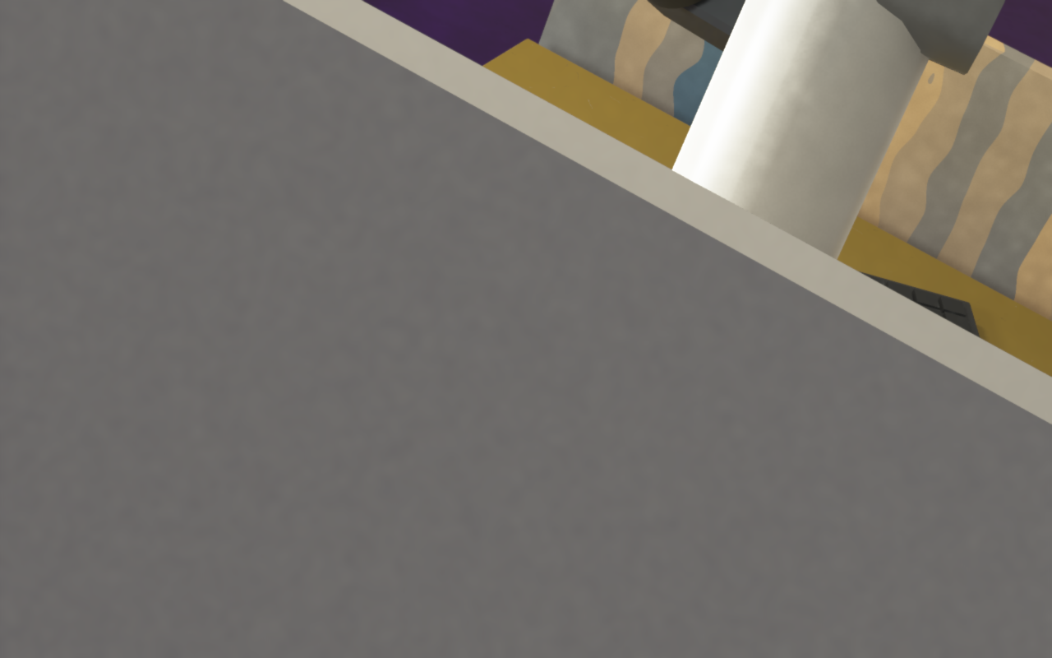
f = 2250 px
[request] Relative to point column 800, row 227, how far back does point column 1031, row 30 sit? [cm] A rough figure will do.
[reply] 318 centimeters
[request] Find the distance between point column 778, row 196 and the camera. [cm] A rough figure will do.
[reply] 70 centimeters
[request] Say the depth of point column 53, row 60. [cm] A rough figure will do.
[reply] 60 centimeters
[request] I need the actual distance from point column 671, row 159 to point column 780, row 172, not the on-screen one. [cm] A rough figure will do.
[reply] 88 centimeters
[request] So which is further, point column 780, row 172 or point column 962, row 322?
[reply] point column 962, row 322
